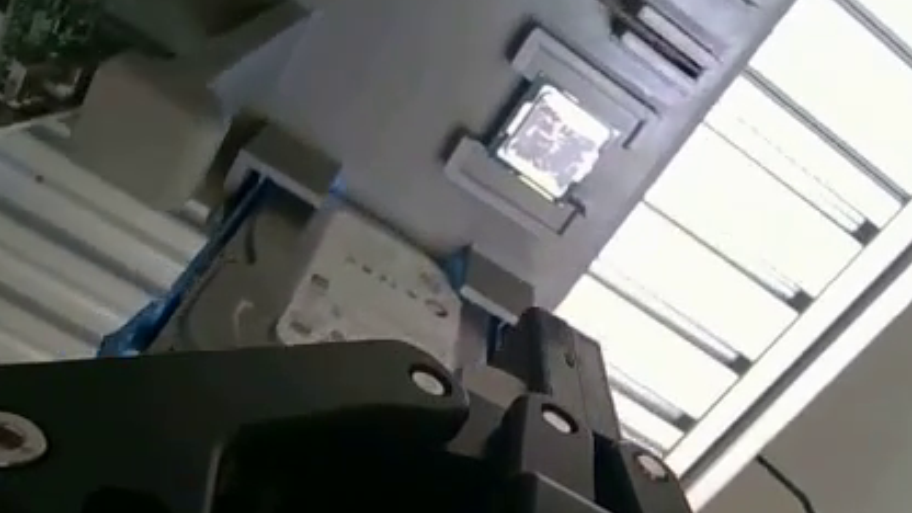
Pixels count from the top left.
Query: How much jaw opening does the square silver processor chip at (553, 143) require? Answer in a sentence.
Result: The square silver processor chip at (553, 143) is approximately 1.4 inches in width.
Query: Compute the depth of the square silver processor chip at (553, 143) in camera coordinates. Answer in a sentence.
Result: In this image, the depth of the square silver processor chip at (553, 143) is roughly 12.9 inches.
